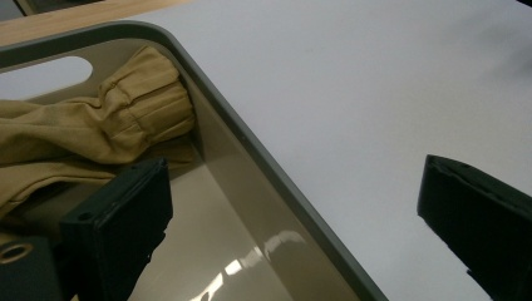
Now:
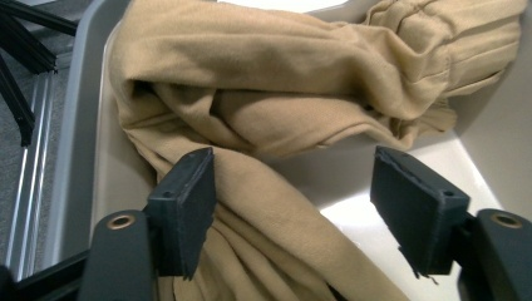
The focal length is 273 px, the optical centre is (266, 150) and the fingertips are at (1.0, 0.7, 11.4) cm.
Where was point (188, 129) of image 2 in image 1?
out of view
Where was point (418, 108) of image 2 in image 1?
[131, 153]
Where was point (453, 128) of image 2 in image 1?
[200, 157]
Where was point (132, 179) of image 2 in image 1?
out of view
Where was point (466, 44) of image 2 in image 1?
[142, 105]
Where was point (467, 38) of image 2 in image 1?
[142, 101]
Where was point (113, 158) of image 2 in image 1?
out of view
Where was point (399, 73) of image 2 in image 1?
[99, 132]
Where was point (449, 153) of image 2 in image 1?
[199, 176]
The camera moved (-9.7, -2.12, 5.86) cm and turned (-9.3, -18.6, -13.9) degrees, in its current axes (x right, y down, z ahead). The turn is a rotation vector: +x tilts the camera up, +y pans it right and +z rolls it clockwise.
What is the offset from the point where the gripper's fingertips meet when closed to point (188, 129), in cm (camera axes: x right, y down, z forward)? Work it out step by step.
In image 1: out of view, so can't triangulate
Estimated depth: about 12.2 cm
Right of the camera = (x - centre x) * depth / focal length = (188 - 266) * 12.2 / 273 = -3.5 cm
Down from the camera = (y - centre y) * depth / focal length = (129 - 150) * 12.2 / 273 = -0.9 cm
Offset = (right, down, depth) - fingertips = (-3.5, -0.9, 12.2) - (1.0, 0.7, 11.4) = (-4.5, -1.6, 0.8) cm
Between the fingers? maybe
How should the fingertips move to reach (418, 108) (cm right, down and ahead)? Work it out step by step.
In image 1: (131, 153)
Lens distortion: small
With the camera's turn undone = (131, 153) rotated by (9.3, 18.6, 13.9) degrees = (235, 90)
Disparity in x = 235 - 418 = -183 px
Pixels from centre = 235 - 266 = -31 px
Depth = (focal length * move right - pixels from centre * move ahead) / disparity = (273 * (-9.7) - (-31) * 5.86) / (-183) = (-2648.1 - (-181.66)) / (-183) = -2466.44 / (-183) = 13.5 cm
Right of the camera = (x - centre x) * depth / focal length = (418 - 266) * 13.5 / 273 = 7.5 cm
Down from the camera = (y - centre y) * depth / focal length = (108 - 150) * 13.5 / 273 = -2.1 cm
Offset = (right, down, depth) - fingertips = (7.5, -2.1, 13.5) - (1.0, 0.7, 11.4) = (6.5, -2.8, 2.1) cm
Between the fingers? no
